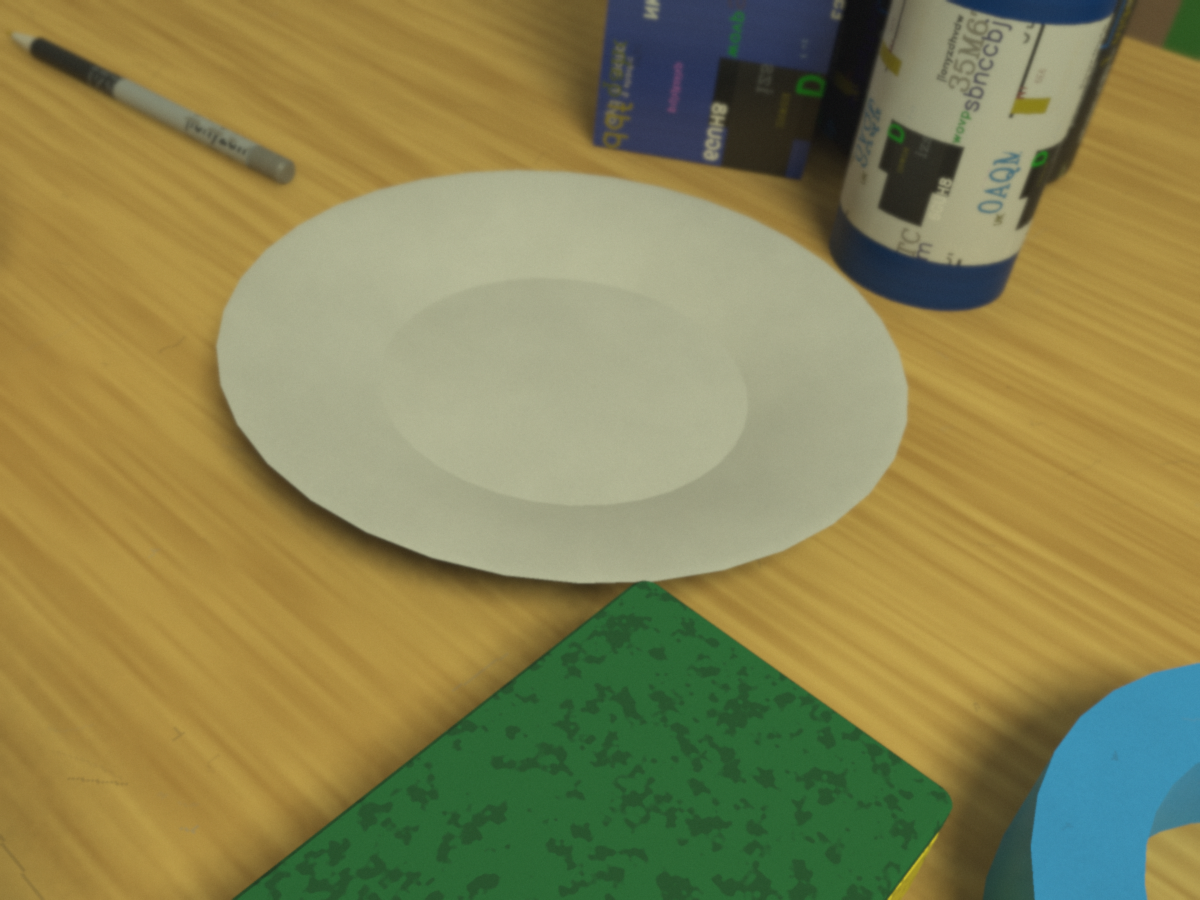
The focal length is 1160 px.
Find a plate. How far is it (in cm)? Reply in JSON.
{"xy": [562, 376], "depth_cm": 27.1}
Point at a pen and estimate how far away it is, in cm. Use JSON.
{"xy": [160, 109], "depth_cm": 34.7}
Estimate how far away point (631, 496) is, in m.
0.242
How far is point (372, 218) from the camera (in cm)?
29.4
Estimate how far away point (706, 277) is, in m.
0.300
